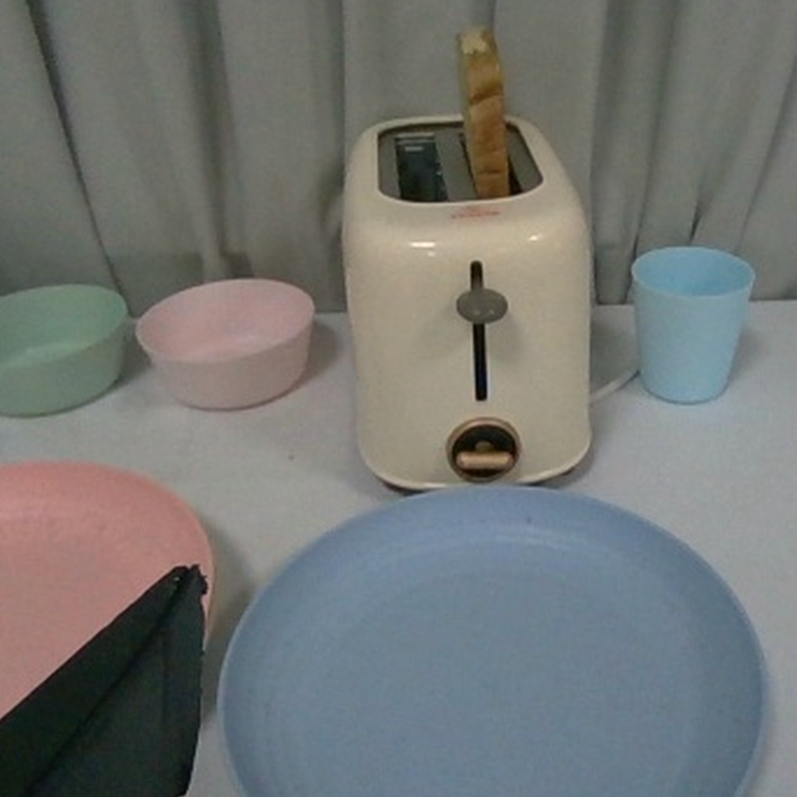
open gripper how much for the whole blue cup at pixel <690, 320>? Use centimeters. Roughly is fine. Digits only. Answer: 7
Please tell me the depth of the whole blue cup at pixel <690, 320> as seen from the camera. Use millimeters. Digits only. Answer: 564
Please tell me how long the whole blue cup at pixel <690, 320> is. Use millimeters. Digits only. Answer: 103
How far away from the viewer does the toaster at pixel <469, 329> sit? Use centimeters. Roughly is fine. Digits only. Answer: 46
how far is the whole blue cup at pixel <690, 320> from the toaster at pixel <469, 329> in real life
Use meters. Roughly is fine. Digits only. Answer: 0.17
